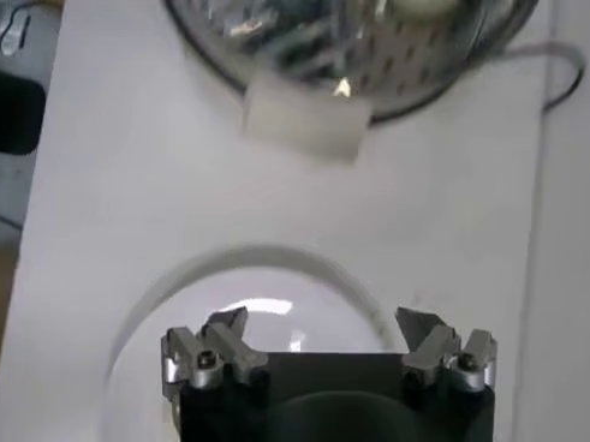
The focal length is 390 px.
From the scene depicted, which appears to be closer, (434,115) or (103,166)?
(103,166)

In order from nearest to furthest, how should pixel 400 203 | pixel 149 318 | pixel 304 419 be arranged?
1. pixel 304 419
2. pixel 149 318
3. pixel 400 203

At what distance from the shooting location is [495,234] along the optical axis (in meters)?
0.475

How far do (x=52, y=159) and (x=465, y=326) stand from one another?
1.643 feet

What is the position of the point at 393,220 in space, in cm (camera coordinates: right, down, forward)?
(11.6, -0.1, 45.8)

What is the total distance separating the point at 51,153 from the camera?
419 millimetres

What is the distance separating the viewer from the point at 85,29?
1.414 ft

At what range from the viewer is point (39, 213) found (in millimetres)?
413

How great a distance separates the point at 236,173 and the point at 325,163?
3.98 inches

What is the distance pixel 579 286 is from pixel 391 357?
0.450 meters

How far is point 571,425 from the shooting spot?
1.550ft

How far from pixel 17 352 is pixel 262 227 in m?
0.280

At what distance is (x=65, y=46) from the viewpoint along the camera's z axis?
0.429 metres

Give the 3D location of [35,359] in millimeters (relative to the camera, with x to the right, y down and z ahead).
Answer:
(-266, 142, 406)

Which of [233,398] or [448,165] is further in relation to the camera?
[448,165]

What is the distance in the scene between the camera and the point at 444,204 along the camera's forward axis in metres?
0.467

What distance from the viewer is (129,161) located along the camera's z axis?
0.426 metres
